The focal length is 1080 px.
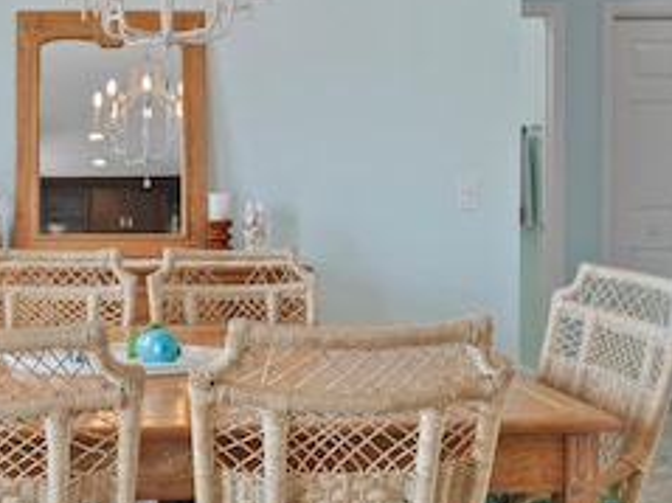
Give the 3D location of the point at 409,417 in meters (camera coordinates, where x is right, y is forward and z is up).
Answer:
(0.11, 1.72, -0.25)

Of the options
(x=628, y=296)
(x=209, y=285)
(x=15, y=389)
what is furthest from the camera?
(x=209, y=285)

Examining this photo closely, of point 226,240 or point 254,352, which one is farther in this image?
point 226,240

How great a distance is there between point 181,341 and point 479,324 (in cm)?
119

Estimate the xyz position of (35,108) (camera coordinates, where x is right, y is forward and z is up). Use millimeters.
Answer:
(-1198, 4185, 573)

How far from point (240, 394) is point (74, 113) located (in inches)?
112

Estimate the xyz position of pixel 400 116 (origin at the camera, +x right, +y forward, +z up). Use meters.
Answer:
(0.25, 4.49, 0.55)

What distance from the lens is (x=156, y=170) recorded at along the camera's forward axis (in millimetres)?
4300

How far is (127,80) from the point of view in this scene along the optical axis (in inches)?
168

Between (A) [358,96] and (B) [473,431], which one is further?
(A) [358,96]

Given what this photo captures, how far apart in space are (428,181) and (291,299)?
1.45 m

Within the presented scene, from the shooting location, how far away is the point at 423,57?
4.49 meters

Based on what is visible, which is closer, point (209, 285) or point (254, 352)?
point (254, 352)

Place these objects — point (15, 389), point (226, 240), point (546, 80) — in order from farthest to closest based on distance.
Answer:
point (546, 80) > point (226, 240) > point (15, 389)

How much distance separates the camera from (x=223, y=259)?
3202 mm

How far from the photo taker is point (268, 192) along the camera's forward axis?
14.5 feet

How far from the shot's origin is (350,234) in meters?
4.47

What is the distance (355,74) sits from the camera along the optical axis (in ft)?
14.6

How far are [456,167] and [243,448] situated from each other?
2.95 m

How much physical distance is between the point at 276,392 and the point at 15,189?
9.37 ft

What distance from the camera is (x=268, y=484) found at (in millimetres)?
1684

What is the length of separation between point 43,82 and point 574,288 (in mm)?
2428

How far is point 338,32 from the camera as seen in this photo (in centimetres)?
442
